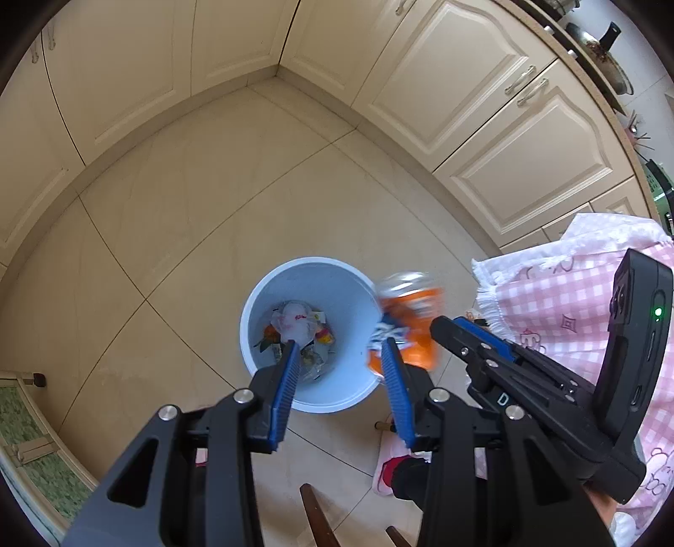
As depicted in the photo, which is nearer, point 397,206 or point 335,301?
point 335,301

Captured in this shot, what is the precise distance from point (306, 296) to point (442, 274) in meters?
0.529

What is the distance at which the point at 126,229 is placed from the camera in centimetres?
52.8

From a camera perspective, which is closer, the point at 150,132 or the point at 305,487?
the point at 305,487

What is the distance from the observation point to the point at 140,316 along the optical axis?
0.496 metres

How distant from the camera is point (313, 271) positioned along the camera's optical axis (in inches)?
17.37

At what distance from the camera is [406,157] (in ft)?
2.951

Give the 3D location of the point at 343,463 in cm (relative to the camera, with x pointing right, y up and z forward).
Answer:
(0.9, -48.4, 56.5)

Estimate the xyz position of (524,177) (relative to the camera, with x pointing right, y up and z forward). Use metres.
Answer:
(0.601, 0.338, 0.637)

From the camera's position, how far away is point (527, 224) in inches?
29.24

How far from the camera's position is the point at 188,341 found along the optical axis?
0.529 m

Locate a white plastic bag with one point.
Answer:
(295, 322)

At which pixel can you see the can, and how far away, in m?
(415, 320), 0.193 m

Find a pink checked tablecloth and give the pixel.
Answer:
(569, 303)

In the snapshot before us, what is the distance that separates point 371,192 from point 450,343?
775mm

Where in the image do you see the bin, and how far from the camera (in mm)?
[303, 263], 406 mm

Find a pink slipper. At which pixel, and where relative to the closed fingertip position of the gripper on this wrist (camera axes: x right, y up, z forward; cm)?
(385, 450), offset (12.2, -41.6, 44.8)

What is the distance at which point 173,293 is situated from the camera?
54.4 centimetres

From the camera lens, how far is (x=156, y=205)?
1.897 ft

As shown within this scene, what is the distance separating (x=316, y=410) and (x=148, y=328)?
0.463 metres

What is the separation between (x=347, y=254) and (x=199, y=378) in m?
0.519

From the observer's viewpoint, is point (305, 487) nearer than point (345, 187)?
Yes
